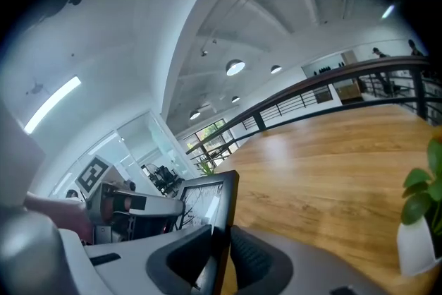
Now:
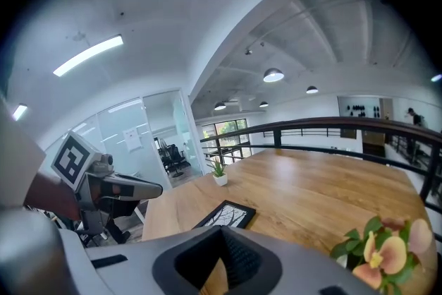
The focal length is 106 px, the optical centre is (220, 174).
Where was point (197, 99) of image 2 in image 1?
[170, 115]
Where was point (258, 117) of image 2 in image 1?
[234, 113]
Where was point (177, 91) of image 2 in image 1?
[148, 112]
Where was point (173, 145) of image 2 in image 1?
[162, 167]
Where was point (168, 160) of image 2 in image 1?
[162, 183]
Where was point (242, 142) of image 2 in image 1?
[227, 141]
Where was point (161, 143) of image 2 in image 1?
[150, 168]
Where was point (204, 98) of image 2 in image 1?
[177, 112]
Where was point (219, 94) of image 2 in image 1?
[190, 103]
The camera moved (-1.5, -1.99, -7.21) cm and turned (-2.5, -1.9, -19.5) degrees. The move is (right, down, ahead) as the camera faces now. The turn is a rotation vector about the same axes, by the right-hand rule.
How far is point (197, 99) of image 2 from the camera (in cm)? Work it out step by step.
In image 1: (170, 115)
Lens distortion: too large to triangulate
Depth by eye ≈ 428.5 cm
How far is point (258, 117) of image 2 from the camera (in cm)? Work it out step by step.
In image 1: (234, 113)
Lens distortion: too large to triangulate
Depth by eye ≈ 609.2 cm
